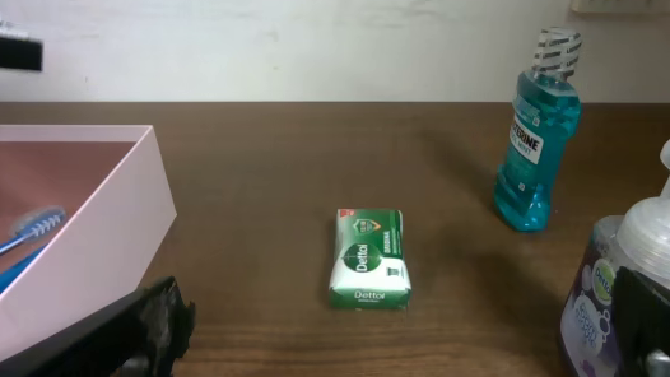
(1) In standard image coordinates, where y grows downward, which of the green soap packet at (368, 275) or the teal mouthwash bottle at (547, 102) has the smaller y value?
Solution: the teal mouthwash bottle
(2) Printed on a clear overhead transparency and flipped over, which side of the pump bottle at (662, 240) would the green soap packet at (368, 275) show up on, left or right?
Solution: right
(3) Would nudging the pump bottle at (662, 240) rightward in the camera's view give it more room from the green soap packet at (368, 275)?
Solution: yes
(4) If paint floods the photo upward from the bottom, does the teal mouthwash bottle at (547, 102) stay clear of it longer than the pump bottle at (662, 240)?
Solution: yes
